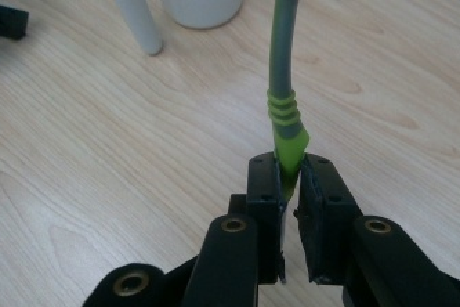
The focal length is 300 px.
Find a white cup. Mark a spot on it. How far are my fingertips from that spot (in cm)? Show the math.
Where the fingertips would meet: pixel (281, 183), depth ≈ 11.2 cm
White cup: pixel (200, 14), depth ≈ 23.9 cm
Ahead = object depth - fingertip depth = 23.9 - 11.2 = 12.7 cm
Right of the fingertips ≈ -5.4 cm
Down from the fingertips ≈ -12.7 cm
Straight-line distance = √(ahead² + right² + down²) = √(12.7² + (-5.4)² + (-12.7)²) = 18.8 cm
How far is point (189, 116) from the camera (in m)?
0.23
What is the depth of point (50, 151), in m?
0.22
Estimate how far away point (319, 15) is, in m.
0.26
